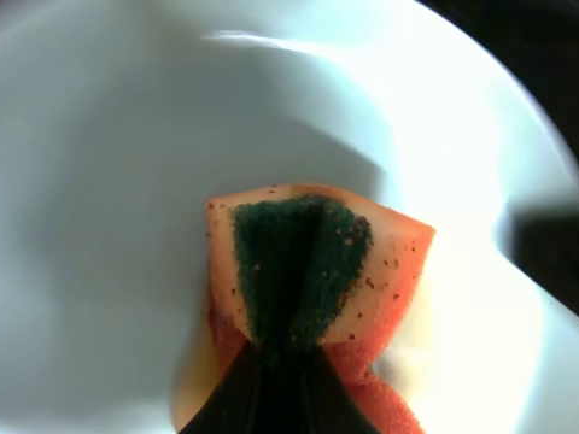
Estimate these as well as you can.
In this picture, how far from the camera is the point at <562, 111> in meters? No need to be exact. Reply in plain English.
Maybe 0.13 m.
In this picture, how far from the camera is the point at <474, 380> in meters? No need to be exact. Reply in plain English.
Maybe 0.12 m.
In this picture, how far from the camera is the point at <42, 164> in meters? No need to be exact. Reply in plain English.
Maybe 0.09 m.
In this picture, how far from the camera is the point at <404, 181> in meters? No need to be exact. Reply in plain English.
Maybe 0.12 m.
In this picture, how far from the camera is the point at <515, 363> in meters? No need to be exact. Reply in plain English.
Maybe 0.13 m.
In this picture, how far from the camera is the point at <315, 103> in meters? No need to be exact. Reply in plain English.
Maybe 0.11 m.
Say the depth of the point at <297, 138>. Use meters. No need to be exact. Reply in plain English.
The camera is 0.11 m from the point at <297, 138>.
